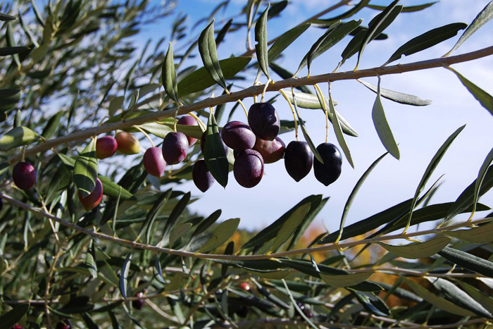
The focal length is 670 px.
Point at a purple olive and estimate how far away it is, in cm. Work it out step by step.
Location: (328, 164)
Edge pixels: (326, 185), (329, 143)
Apparent size = sqrt((329 - 326)^2 + (185 - 143)^2) = 42 px
Actual size: about 2.1 cm
Depth = focal length * actual size / apparent size = 670 * 2.1 / 42 = 33.5 cm
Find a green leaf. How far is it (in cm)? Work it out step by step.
Location: (433, 167)
Edge pixels: (407, 225), (464, 125)
Apparent size = sqrt((464 - 407)^2 + (225 - 125)^2) = 115 px
Actual size: about 5.5 cm
Depth = focal length * actual size / apparent size = 670 * 5.5 / 115 = 32.0 cm
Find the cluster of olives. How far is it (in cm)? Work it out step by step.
Location: (268, 151)
Edge pixels: (201, 145), (341, 159)
Apparent size = sqrt((341 - 201)^2 + (159 - 145)^2) = 141 px
Actual size: about 6.7 cm
Depth = focal length * actual size / apparent size = 670 * 6.7 / 141 = 31.8 cm
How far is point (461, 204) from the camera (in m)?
0.330
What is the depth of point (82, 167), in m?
0.373
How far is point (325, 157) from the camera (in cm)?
32.4
